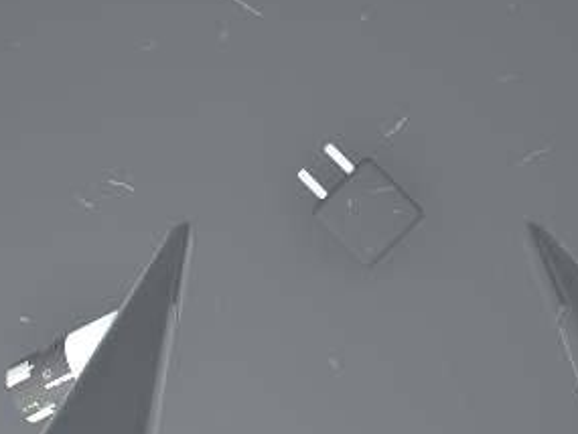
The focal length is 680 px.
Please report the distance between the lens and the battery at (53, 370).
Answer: 0.338 m
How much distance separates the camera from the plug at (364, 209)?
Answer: 0.342 m
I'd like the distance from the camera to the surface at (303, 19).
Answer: 0.354 m
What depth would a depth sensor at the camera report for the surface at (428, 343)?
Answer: 0.362 m
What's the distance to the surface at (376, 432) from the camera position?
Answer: 0.366 m
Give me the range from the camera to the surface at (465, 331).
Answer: 0.361 m
